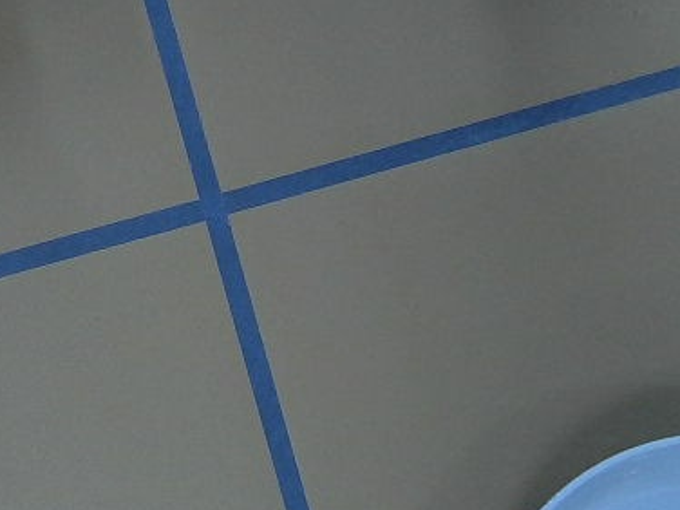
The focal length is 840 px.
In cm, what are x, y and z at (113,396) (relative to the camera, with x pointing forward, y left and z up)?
(36.6, 10.0, -6.2)

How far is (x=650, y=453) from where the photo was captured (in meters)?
0.368

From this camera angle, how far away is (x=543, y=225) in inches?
14.95

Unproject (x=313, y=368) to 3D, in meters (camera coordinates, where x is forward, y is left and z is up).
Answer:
(0.372, 0.012, -0.050)

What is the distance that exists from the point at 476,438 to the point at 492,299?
6.2cm

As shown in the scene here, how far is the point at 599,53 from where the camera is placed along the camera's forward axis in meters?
0.383

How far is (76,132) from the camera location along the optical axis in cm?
36.8

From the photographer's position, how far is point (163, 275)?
369 mm

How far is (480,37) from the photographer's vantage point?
1.245ft

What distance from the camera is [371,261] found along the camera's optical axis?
37.5 centimetres

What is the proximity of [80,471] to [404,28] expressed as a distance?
0.243 metres

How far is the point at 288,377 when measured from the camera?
1.218ft

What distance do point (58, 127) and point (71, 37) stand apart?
4.0 cm

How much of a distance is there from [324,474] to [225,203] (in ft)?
0.420

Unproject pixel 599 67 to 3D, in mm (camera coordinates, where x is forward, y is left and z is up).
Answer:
(383, -116, 84)

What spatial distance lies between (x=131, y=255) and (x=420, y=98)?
14.6 cm

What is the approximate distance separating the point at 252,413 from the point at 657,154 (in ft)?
0.704

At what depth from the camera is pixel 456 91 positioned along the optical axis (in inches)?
14.90
